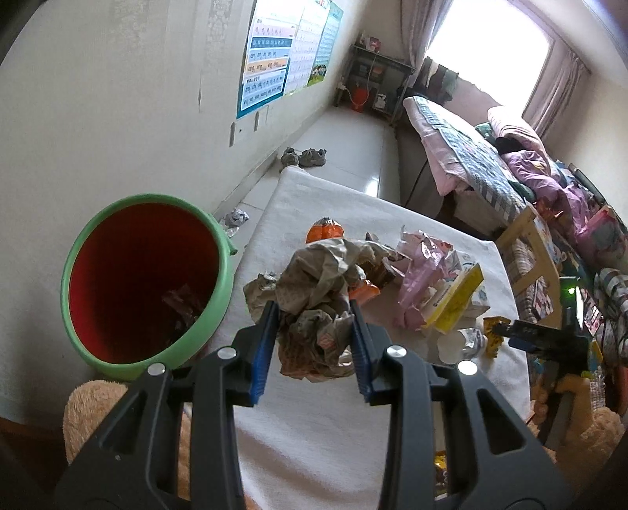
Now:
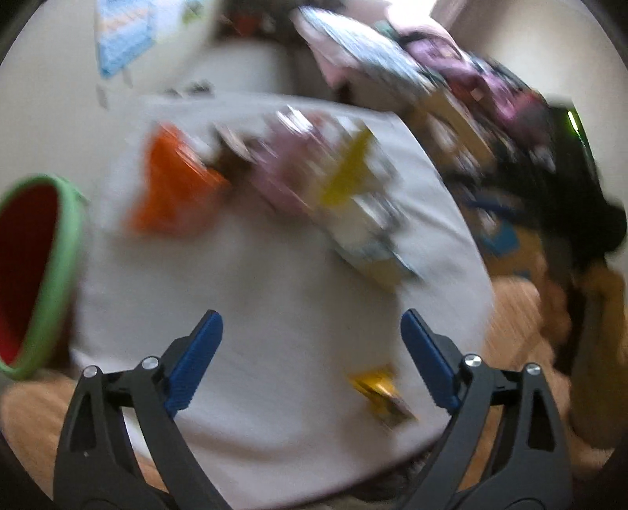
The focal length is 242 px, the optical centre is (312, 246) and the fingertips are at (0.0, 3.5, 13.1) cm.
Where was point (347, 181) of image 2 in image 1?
[456, 309]
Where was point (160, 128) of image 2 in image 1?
[328, 223]
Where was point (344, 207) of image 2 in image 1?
[450, 331]
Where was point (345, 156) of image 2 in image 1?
[457, 285]
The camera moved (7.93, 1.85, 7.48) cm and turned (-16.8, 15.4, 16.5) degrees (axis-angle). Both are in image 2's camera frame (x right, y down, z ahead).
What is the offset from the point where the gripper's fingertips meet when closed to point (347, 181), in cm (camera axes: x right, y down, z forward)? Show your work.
Match in image 1: (456, 309)
Lens distortion: too large to triangulate
Estimated depth: about 24.0 cm
Right of the camera: about 3.5 cm
Down from the camera: about -6.6 cm
From the fingertips = (right, down, depth) - fingertips = (3.5, -6.6, 24.0) - (0.0, 3.5, 13.1) = (3.5, -10.1, 10.9) cm
If I closed now, would that point be between the fingertips? no
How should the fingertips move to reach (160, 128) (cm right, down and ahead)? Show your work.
Match in image 1: (328, 223)
Lens distortion: too large to triangulate
Estimated depth: about 19.4 cm
Right of the camera: about -15.9 cm
Down from the camera: about -12.3 cm
From the fingertips = (right, down, depth) - fingertips = (-15.9, -12.3, 19.4) - (0.0, 3.5, 13.1) = (-15.9, -15.8, 6.3) cm
If I closed now, would that point be between the fingertips? no
